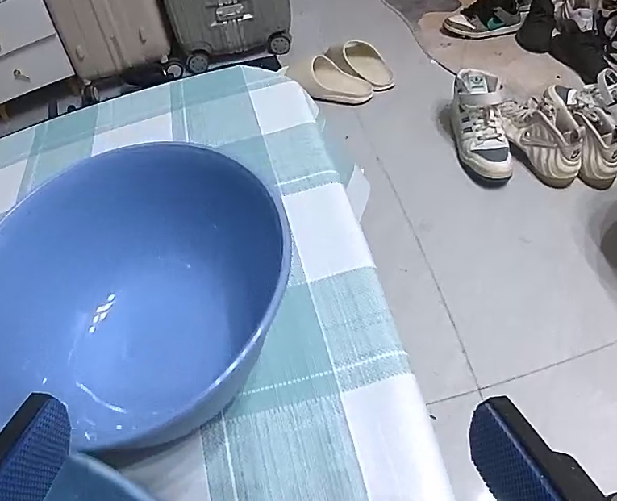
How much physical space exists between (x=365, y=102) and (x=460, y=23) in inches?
18.69

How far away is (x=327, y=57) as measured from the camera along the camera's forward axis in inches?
48.32

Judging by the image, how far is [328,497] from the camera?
0.683ft

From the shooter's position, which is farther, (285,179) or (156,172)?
(285,179)

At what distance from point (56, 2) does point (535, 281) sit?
1335 mm

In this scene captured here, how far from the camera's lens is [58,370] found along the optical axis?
0.237m

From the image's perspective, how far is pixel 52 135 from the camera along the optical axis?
437 mm

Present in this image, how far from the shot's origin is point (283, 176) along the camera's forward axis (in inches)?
13.87

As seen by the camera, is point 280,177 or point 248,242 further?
point 280,177

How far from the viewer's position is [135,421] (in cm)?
23.3

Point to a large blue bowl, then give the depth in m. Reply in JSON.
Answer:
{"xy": [119, 292], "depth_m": 0.273}

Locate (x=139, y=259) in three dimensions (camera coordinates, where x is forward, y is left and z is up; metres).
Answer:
(0.274, 0.098, -0.005)

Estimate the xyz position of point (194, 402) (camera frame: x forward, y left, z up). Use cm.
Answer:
(15.6, 3.7, -5.1)

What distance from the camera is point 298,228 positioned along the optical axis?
12.53 inches

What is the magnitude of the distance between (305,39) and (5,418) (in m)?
1.476

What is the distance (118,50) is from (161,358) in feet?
4.183

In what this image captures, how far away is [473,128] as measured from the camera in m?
0.961

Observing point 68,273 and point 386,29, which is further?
point 386,29
